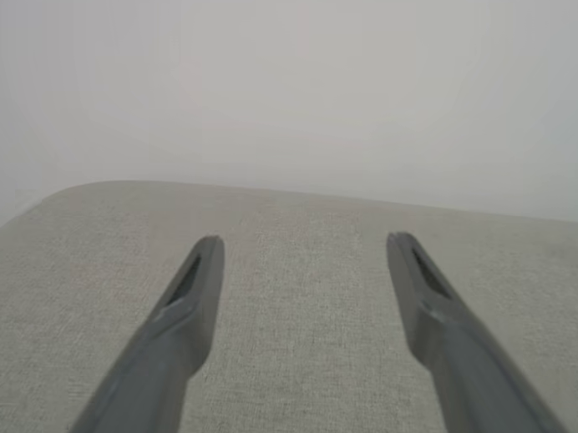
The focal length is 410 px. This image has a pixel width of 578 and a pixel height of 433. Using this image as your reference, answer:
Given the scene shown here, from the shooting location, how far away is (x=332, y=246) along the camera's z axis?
381mm

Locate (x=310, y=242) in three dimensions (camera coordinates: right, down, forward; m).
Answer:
(0.020, 0.023, 0.388)

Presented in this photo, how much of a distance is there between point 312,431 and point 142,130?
0.538m

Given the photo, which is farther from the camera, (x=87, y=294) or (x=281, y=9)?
(x=281, y=9)

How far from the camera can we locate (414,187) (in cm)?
65.7

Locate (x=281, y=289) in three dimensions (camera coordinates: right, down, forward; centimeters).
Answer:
(-0.5, 5.6, 32.7)

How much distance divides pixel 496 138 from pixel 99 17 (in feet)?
1.989

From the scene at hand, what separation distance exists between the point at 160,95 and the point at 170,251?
0.332m

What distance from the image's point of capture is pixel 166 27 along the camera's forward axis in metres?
0.557

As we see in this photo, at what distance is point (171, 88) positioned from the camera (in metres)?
0.604

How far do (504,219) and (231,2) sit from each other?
441mm

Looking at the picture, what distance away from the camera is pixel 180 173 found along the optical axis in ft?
2.206

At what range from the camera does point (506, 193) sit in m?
0.654

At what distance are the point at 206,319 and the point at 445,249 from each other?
0.339m

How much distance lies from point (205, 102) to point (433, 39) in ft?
1.118

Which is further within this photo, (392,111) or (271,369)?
(392,111)

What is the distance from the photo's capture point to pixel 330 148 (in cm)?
63.5

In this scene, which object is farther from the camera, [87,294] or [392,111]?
[392,111]

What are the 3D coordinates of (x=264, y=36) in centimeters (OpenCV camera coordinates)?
(-3.5, -25.2, 55.3)

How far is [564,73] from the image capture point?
1.817 ft

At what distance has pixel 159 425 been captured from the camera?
6.7cm
